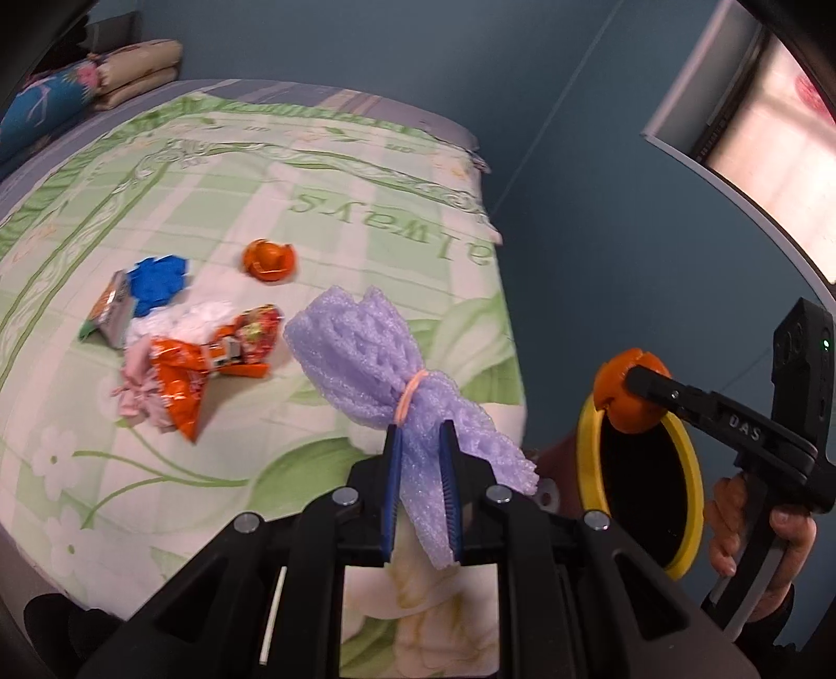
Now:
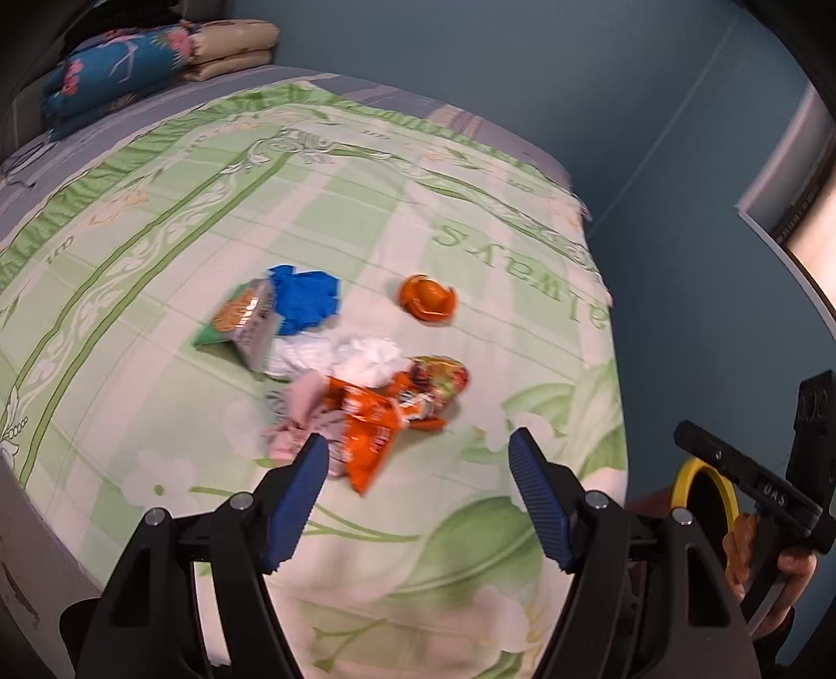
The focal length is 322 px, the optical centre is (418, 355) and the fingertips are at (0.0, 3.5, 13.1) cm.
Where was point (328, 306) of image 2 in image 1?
[175, 283]
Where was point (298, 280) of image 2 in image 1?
[152, 267]
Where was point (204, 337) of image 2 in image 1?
[84, 330]
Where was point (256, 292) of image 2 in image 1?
[115, 282]
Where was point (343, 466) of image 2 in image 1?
[169, 413]
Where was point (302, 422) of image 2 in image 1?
[138, 378]
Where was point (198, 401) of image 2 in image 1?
[80, 382]
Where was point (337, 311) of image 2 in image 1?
[185, 286]
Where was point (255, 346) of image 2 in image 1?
[114, 326]
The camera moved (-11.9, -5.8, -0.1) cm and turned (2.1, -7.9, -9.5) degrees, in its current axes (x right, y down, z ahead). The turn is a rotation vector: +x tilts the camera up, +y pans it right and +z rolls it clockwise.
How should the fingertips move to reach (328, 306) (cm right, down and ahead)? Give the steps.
Same point in image 1: (175, 283)
Lens distortion: too large to triangulate
Depth ~ 30.3 cm
Right of the camera ~ -8.8 cm
Down from the camera ~ -4.8 cm
Offset = (right, down, depth) - fingertips = (-8.8, -4.8, 30.3) - (0.0, 3.5, 13.1) = (-8.8, -8.3, 17.2) cm
Would the fingertips close on that exact spot? no
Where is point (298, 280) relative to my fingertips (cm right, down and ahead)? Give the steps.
Same point in image 1: (152, 267)
Lens distortion: too large to triangulate
Depth ~ 29.8 cm
Right of the camera ~ -11.9 cm
Down from the camera ~ -7.4 cm
Offset = (right, down, depth) - fingertips = (-11.9, -7.4, 29.8) - (0.0, 3.5, 13.1) = (-11.9, -10.9, 16.7) cm
Would the fingertips close on that exact spot? no
